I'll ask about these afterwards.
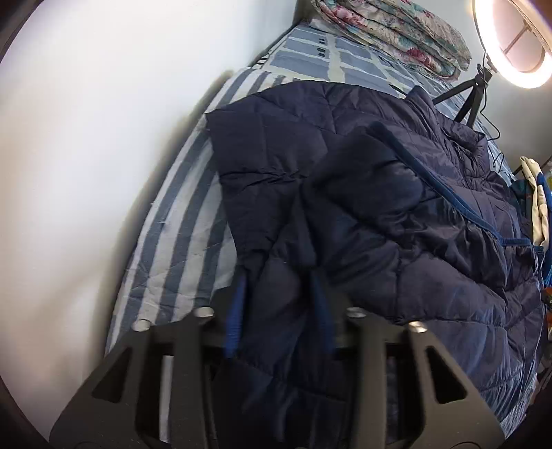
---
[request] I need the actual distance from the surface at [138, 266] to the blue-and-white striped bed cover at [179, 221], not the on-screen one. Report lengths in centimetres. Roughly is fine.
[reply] 5 cm
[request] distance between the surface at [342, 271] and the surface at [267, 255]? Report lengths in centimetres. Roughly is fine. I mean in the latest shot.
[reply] 5 cm
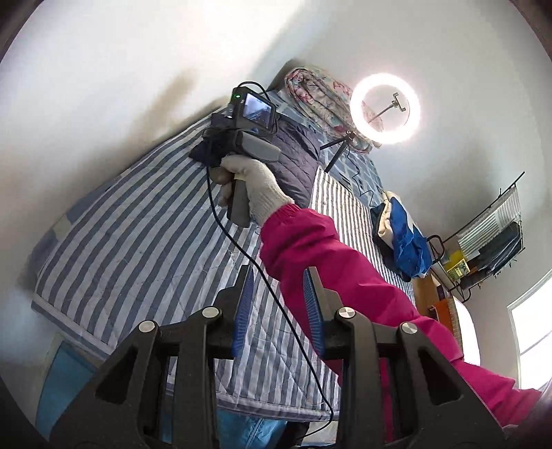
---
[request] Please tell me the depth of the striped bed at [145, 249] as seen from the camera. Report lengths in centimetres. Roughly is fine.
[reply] 26 cm
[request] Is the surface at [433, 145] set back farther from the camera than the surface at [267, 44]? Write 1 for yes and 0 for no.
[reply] 1
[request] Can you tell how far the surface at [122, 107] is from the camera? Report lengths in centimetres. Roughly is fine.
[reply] 22 cm
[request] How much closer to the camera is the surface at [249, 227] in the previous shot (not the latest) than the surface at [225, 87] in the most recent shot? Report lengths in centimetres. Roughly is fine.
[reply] 37 cm
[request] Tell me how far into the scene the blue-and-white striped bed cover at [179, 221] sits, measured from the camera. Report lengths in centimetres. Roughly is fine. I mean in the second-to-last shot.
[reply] 15 cm
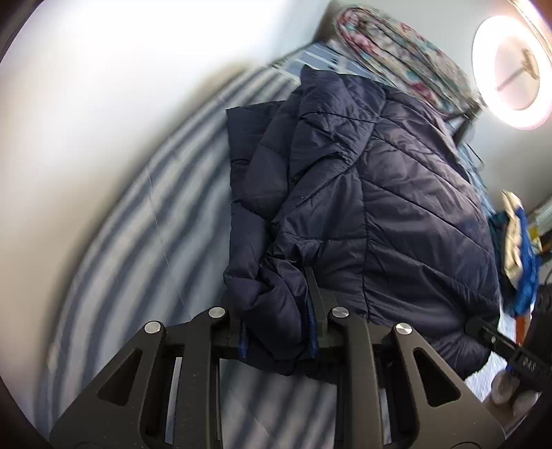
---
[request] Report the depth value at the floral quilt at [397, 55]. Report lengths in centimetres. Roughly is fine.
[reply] 55 cm
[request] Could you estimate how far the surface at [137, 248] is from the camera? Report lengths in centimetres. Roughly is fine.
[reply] 15 cm
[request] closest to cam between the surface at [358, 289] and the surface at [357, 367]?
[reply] the surface at [357, 367]
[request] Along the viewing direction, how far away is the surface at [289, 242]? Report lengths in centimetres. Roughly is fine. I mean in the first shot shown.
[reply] 13 cm
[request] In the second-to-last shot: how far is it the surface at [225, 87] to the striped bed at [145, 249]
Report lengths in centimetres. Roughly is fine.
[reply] 49 cm
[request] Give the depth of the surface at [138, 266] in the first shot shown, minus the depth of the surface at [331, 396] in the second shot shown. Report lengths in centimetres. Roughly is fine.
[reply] -15 cm
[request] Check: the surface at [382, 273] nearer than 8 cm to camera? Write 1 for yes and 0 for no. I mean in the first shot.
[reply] 0
